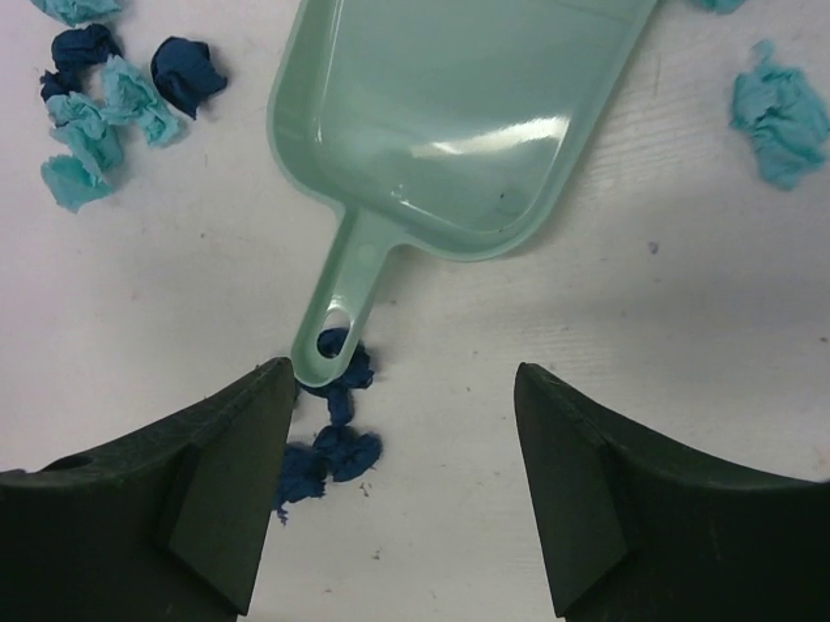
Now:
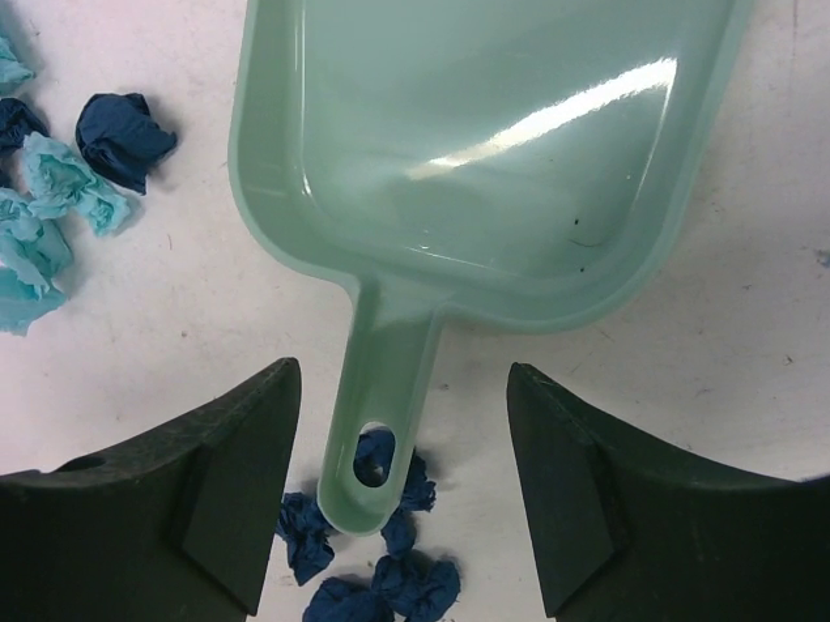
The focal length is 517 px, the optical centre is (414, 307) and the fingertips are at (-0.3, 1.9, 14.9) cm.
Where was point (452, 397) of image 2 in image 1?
[397, 310]
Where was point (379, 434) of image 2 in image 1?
[340, 330]
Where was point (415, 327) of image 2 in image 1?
[378, 251]
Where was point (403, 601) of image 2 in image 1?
[335, 457]
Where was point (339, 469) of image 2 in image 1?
[306, 342]
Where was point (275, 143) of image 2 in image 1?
[302, 100]
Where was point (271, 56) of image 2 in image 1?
[311, 37]
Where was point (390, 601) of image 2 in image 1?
[325, 457]
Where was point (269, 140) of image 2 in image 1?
[299, 98]
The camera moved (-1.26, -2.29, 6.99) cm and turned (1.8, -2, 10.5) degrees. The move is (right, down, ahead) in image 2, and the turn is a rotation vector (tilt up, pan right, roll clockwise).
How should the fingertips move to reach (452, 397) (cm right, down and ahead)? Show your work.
In image 1: (397, 310)
Lens distortion: small
With the camera's turn undone = (397, 310) rotated by (-1.8, 2, -10.5) degrees = (417, 328)
Disparity in y = 328 - 397 = -69 px
Pixels from centre = 328 - 307 = 21 px
Depth = (focal length × move down - pixels from centre × move ahead) / disparity = (517 × (-2.29) - 21 × 6.99) / (-69) = (-1183.93 - 146.79) / (-69) = -1330.72 / (-69) = 19.3 cm
Right of the camera = (x - centre x) × depth / focal length = (452 - 414) × 19.3 / 517 = 1.4 cm
Down from the camera = (y - centre y) × depth / focal length = (397 - 307) × 19.3 / 517 = 3.4 cm
Offset = (right, down, depth) - fingertips = (1.4, 3.4, 19.3) - (-0.3, 1.9, 14.9) = (1.7, 1.5, 4.4) cm
Is that point where the fingertips would close? no
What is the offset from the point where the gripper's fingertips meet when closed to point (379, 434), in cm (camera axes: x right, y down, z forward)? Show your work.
In image 1: (340, 330)
Lens distortion: small
With the camera's turn undone = (340, 330) rotated by (-1.8, 2, -10.5) degrees = (365, 358)
Disparity in y = 358 - 434 = -76 px
Pixels from centre = 358 - 307 = 51 px
Depth = (focal length × move down - pixels from centre × move ahead) / disparity = (517 × (-2.29) - 51 × 6.99) / (-76) = (-1183.93 - 356.49) / (-76) = -1540.42 / (-76) = 20.3 cm
Right of the camera = (x - centre x) × depth / focal length = (379 - 414) × 20.3 / 517 = -1.4 cm
Down from the camera = (y - centre y) × depth / focal length = (434 - 307) × 20.3 / 517 = 5.0 cm
Offset = (right, down, depth) - fingertips = (-1.4, 5.0, 20.3) - (-0.3, 1.9, 14.9) = (-1.1, 3.1, 5.4) cm
Is that point where the fingertips would close? no
